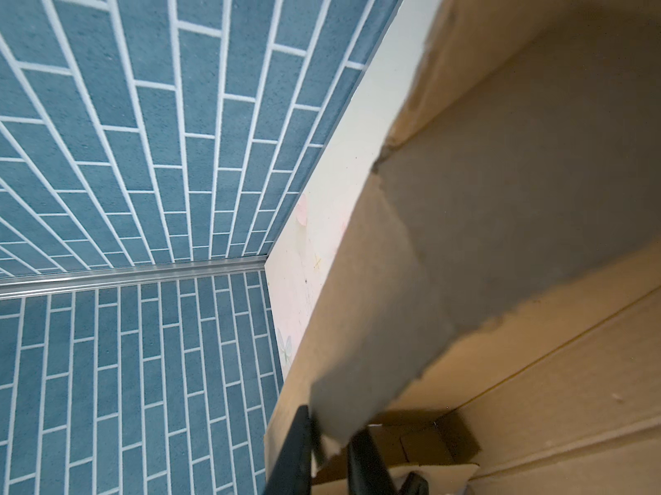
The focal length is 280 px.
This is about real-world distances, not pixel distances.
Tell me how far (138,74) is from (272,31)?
0.440 ft

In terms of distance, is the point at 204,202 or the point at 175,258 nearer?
the point at 204,202

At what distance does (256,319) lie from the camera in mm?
742

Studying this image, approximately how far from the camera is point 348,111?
1.070ft

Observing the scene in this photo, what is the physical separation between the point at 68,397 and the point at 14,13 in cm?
62.5

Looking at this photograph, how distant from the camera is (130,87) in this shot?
0.280m

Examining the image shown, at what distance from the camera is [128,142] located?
1.104 feet

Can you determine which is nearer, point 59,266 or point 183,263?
point 59,266

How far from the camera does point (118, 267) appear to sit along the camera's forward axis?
633mm

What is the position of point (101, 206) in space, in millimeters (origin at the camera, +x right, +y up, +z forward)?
(-357, 58, 430)

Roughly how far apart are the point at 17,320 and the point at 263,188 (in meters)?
0.574

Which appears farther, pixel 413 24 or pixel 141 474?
pixel 141 474

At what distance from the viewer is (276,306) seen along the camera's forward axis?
663mm

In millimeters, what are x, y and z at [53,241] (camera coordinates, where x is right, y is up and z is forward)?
(-485, 10, 479)

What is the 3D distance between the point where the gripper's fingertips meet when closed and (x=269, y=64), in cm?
31.4

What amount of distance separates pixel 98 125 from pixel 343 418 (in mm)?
387

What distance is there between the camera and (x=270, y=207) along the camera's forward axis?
0.563 m

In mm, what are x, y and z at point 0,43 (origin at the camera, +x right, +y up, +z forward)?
(-261, 151, 224)

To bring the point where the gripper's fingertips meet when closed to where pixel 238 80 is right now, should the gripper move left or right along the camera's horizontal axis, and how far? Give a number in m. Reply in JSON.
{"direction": "left", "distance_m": 0.095}

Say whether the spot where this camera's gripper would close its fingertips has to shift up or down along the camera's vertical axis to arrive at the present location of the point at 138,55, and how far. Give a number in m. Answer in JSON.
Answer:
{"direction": "up", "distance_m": 0.216}

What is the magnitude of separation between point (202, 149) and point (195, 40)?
0.140 meters

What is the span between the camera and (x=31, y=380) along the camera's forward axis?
0.527m

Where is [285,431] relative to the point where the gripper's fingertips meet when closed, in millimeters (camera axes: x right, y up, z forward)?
(-15, -11, 11)

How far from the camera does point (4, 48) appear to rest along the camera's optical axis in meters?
0.227

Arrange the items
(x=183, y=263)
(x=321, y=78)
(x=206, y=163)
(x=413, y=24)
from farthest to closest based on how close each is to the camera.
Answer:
(x=183, y=263), (x=206, y=163), (x=321, y=78), (x=413, y=24)

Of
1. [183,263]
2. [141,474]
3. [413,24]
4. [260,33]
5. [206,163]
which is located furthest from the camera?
[183,263]

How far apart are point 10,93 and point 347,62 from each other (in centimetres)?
32.2
